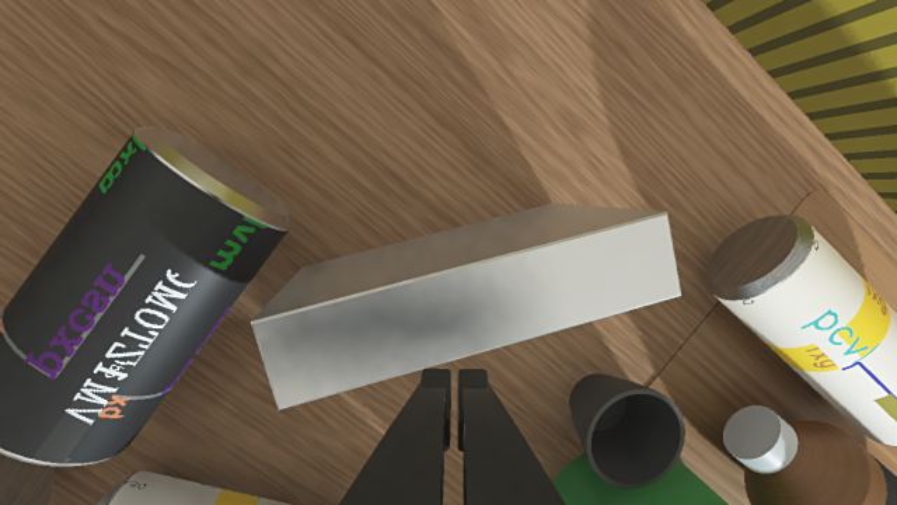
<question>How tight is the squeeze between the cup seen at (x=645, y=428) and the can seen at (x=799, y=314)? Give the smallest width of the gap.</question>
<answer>2.2 inches</answer>
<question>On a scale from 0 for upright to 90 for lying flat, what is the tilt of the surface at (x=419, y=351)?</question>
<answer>90 degrees</answer>
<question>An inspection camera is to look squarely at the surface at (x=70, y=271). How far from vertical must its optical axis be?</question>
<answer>25 degrees</answer>
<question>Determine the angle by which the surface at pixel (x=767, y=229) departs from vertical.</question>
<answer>0 degrees</answer>
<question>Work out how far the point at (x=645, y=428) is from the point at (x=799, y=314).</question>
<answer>3.5 inches</answer>
